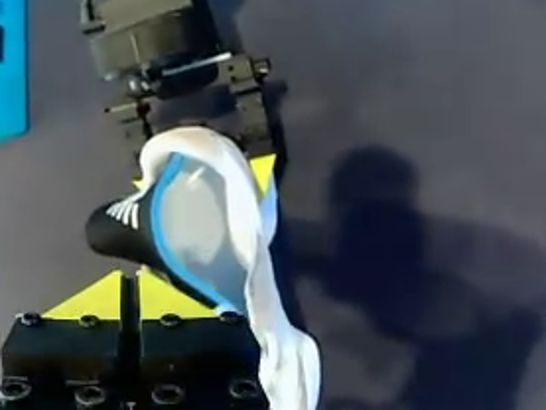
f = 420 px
hey which is further back, point (103,162) or point (247,235)
Format: JSON
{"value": "point (103,162)"}
How far is point (487,125) from me, looking through this camera? Use inches. Format: JSON
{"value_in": 12.7}
How far apart are point (247,235) and point (373,127) in real space, point to point? Use inches. Format: JSON
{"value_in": 5.8}
What is the true 3D distance from point (103,162) to point (16,93)? Use inches. Format: JSON
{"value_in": 6.0}
How far is point (320,50) from point (487,125)? Use inches. Format: JSON
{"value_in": 6.6}
Camera-to-point (320,50) range? Use inches. Format: JSON
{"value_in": 14.1}
From this vantage point, how far off is point (81,123)? Use inches. Format: JSON
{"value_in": 16.0}
How far is point (373,127) from where the picture was taken? Use inches. Format: JSON
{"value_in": 13.6}
